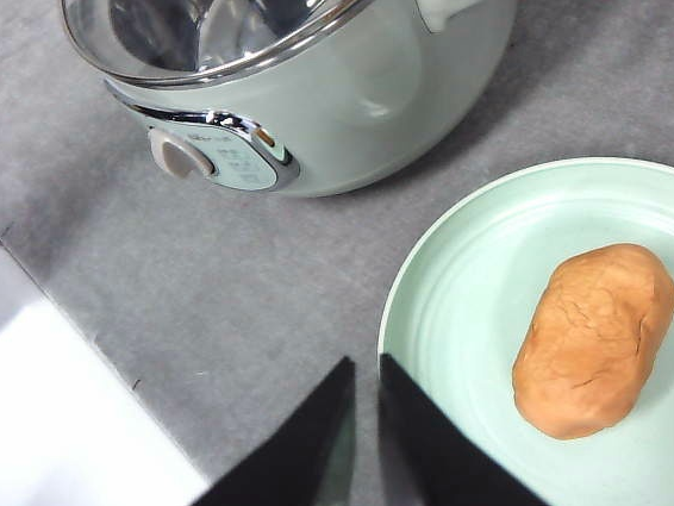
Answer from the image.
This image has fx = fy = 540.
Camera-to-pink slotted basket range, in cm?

I don't see the pink slotted basket anywhere in the frame.

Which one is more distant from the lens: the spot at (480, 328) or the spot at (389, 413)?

the spot at (480, 328)

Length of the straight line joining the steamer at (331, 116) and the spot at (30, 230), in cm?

33.6 centimetres

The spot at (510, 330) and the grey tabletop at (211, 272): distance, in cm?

20.6 centimetres

